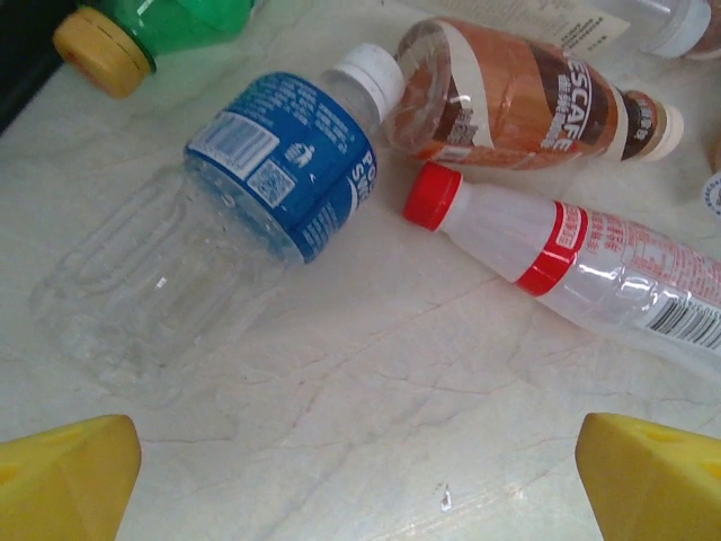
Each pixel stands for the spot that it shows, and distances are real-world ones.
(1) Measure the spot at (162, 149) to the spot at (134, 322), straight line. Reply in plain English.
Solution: In the real scene, the spot at (162, 149) and the spot at (134, 322) are separated by 7.8 centimeters, point to point.
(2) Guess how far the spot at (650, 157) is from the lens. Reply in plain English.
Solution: The distance between the lens and the spot at (650, 157) is 24.3 centimeters.
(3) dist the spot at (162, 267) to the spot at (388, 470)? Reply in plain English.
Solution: In the real scene, the spot at (162, 267) and the spot at (388, 470) are separated by 13.6 centimeters, point to point.
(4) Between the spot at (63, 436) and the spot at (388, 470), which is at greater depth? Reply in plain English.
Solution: Between the spot at (388, 470) and the spot at (63, 436), the one that lies farther from the camera is the spot at (388, 470).
